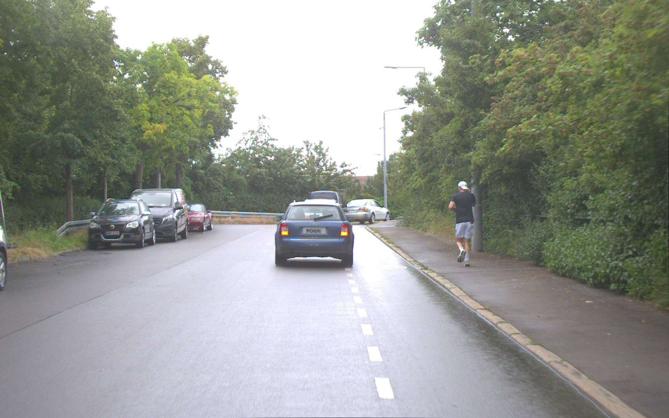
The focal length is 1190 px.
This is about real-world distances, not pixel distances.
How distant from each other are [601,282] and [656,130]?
6207 mm

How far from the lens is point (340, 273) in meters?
23.9

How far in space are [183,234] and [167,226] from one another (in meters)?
0.66

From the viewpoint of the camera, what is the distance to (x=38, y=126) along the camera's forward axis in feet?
104

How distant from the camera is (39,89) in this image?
2800cm

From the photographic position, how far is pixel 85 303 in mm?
16470

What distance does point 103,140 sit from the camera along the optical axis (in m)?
37.7

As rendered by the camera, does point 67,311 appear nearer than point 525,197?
Yes

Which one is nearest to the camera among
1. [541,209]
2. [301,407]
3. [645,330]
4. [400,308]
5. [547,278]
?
[301,407]

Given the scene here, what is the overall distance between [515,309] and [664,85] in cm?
398

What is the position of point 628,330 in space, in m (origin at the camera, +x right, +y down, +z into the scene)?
(3.22, 1.35, 12.98)

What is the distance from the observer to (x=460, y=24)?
34119 millimetres

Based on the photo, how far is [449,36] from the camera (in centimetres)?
3395

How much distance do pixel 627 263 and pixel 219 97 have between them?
38187 mm

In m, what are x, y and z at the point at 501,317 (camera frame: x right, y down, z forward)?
(2.11, 1.40, 14.86)

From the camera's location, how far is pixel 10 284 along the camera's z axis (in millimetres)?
19194

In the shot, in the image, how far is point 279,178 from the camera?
79658 mm

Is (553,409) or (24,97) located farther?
(24,97)

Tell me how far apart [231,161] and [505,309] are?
2390 inches

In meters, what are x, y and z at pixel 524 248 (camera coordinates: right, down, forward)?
(4.64, 1.04, 28.82)

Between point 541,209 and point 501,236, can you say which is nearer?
point 541,209

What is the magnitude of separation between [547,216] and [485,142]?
139 inches

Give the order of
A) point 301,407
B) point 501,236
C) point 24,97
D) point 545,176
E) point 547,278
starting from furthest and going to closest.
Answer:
point 501,236, point 24,97, point 545,176, point 547,278, point 301,407
